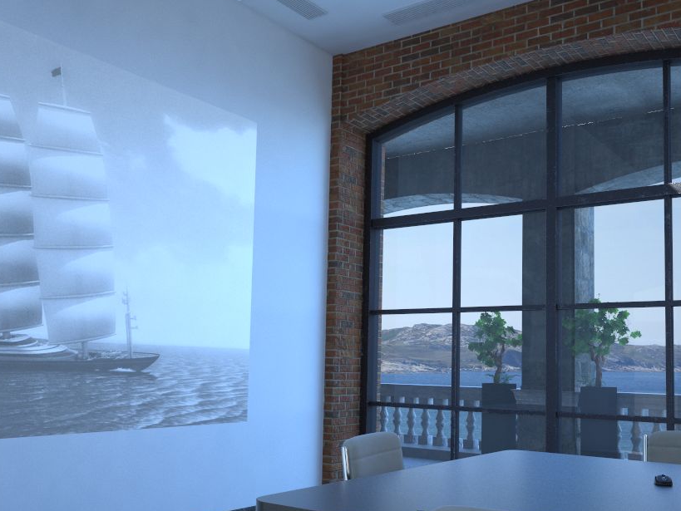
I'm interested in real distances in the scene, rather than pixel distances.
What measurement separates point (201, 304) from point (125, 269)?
26.9 inches

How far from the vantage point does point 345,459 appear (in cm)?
268

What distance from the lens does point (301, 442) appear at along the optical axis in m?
6.11

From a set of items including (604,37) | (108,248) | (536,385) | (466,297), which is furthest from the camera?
(466,297)

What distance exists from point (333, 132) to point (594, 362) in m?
3.02

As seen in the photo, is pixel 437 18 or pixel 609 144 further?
pixel 437 18

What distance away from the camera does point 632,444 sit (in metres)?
5.22

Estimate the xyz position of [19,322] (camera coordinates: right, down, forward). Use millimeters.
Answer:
(-1839, 388, 4264)

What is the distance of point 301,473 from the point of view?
6078 millimetres

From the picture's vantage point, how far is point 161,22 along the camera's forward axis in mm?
5286

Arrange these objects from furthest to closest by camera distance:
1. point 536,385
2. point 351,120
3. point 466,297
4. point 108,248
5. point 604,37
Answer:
point 351,120
point 466,297
point 536,385
point 604,37
point 108,248

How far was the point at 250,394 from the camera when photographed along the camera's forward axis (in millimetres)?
5685

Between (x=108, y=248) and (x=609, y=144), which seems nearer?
(x=108, y=248)

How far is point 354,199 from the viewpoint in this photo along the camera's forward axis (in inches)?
267

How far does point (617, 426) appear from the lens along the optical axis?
5306mm

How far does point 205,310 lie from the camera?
17.7 feet

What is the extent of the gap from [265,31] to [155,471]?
355 centimetres

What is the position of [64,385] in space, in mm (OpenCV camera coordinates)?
(-1663, 783, 4447)

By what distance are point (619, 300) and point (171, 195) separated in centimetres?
335

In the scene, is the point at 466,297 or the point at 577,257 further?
the point at 466,297

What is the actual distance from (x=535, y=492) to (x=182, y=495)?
3.42 meters

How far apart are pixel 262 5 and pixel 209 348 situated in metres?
2.72

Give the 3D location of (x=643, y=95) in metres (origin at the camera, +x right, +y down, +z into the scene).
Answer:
(2.27, -1.20, 5.55)
